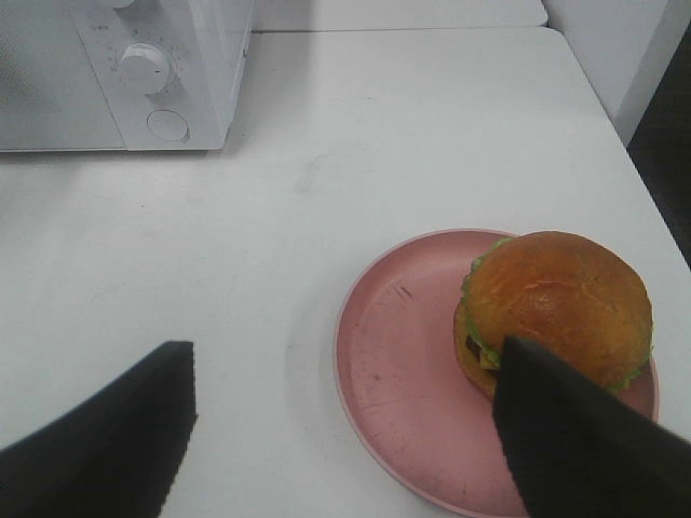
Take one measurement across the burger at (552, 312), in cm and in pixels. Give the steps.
Actual size ≈ 11.7 cm
Endpoints: (456, 316), (651, 309)
Size in pixels = √((651 - 456)² + (316 - 309)²) = 195 px
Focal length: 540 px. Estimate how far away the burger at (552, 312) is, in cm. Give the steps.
Distance = focal length · actual size / size in pixels = 540 · 11.7 / 195 = 32.4 cm
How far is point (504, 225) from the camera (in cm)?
46.9
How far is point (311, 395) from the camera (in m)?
0.371
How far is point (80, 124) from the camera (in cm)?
49.4
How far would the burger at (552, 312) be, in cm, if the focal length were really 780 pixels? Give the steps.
Distance = focal length · actual size / size in pixels = 780 · 11.7 / 195 = 46.8 cm
